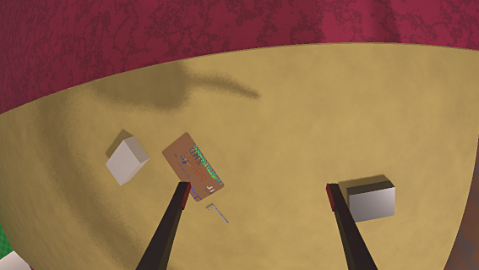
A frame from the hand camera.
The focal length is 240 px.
(1) What left-right shift would put the TCP in line with the block at pixel 371,201?
Solution: Something like 5.1 inches right.
(2) Say the depth of the block at pixel 371,201.
Solution: That's 9.6 inches.
(3) Which side would I find the spot at 235,250 on relative to my fingers, left or right?
Solution: Left for the spot at 235,250.
(4) Please give the three-axis offset from the jaws to the hex key at pixel 217,212.
Solution: To get to the hex key at pixel 217,212: 2.2 inches left, 5.4 inches down and 3.7 inches forward.
(5) Do you know how far the fingertips are from the block at pixel 127,160?
Solution: It measures 9.2 inches.
(6) aim check on the spot at 247,217, tolerance 2 inches
Solution: No.
